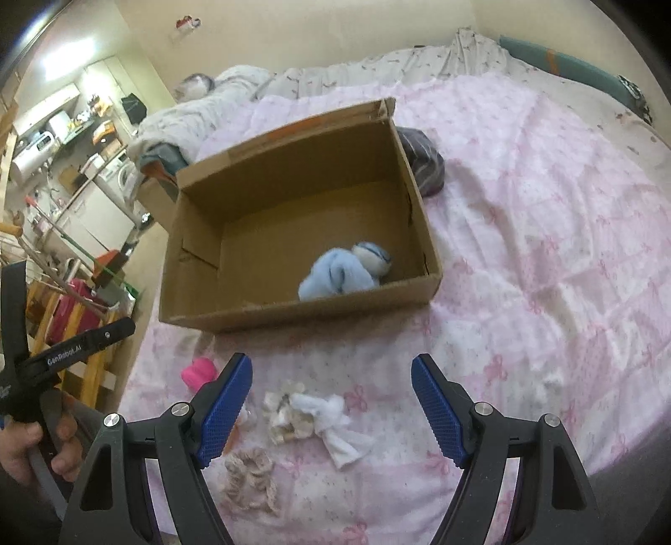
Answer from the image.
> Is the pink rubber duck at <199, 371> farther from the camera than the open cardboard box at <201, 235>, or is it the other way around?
the open cardboard box
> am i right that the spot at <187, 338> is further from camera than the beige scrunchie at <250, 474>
yes
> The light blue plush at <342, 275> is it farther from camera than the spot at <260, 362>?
no
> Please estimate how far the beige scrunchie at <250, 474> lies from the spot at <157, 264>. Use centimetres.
184.3 centimeters
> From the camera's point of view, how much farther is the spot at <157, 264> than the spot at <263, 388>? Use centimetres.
129.0 centimeters
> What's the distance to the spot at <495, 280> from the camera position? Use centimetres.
24.2 centimeters
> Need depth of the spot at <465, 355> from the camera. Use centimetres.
19.6 centimeters
